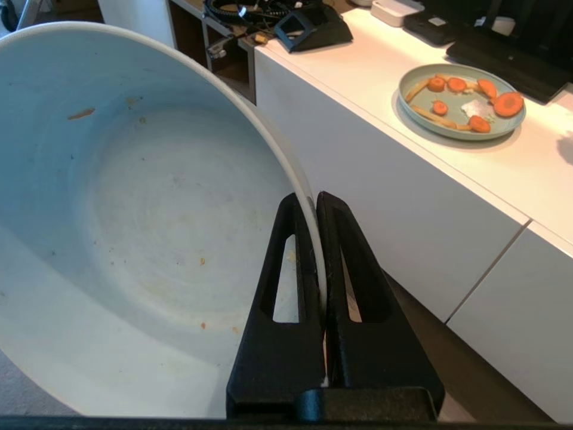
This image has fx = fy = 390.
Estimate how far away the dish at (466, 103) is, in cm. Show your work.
True size ≈ 19.4 cm
Endpoints: (399, 89), (524, 116)
Size in pixels = √((524 - 399)² + (116 - 89)²) = 128 px
Depth = focal length × true size / size in pixels = 390 × 19.4 / 128 = 59.1 cm
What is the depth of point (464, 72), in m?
0.670
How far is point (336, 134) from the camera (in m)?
0.682
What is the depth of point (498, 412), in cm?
71.7
